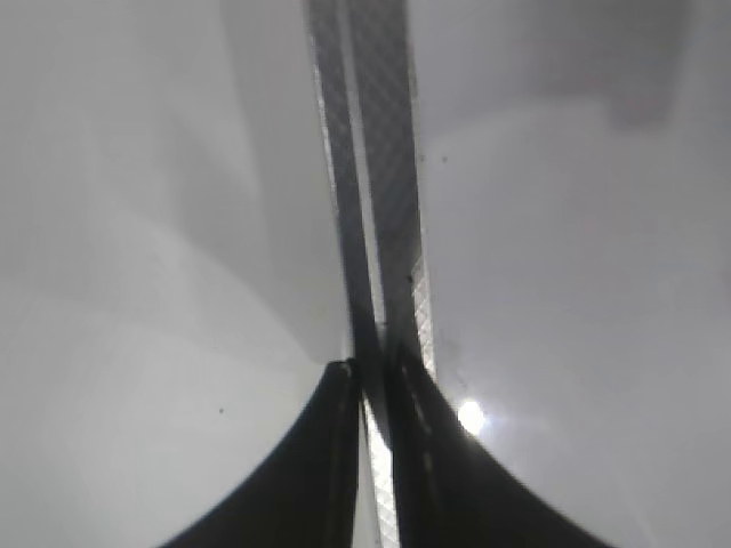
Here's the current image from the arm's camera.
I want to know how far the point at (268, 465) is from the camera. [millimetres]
79 millimeters
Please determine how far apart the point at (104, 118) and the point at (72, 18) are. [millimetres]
19 millimeters
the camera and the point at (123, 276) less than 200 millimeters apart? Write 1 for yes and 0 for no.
1
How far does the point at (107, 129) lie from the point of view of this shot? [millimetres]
115 millimeters
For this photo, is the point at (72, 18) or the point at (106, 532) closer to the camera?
the point at (72, 18)
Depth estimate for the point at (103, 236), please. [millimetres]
124 millimeters
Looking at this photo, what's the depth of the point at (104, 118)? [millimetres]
114 millimeters
